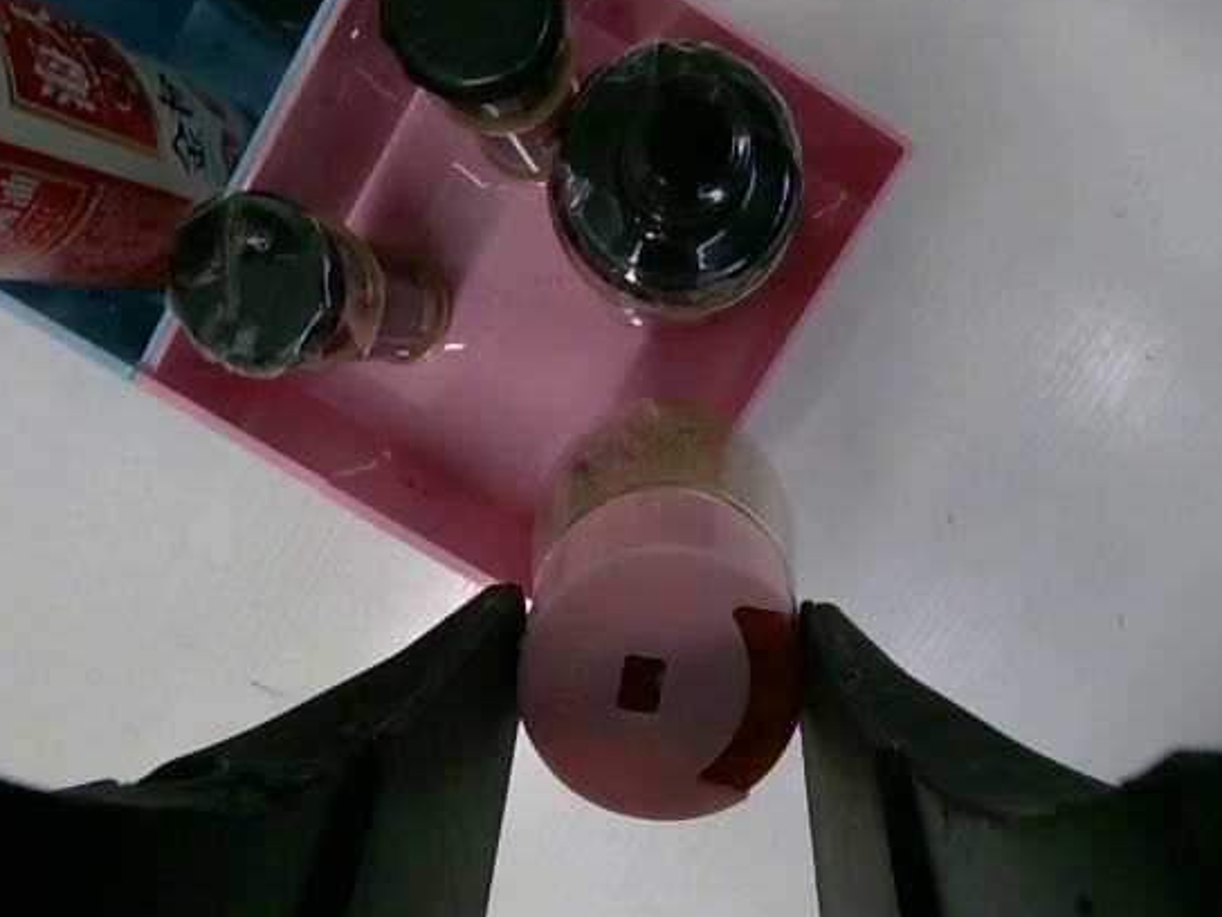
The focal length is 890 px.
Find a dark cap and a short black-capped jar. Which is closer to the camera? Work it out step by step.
Dark cap: pixel (475, 34), depth ≈ 19.4 cm
Short black-capped jar: pixel (675, 192), depth ≈ 17.4 cm
Depths: 17.4 < 19.4
Answer: short black-capped jar
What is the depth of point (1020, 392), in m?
0.321
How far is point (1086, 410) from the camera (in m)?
0.323
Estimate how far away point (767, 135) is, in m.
0.188
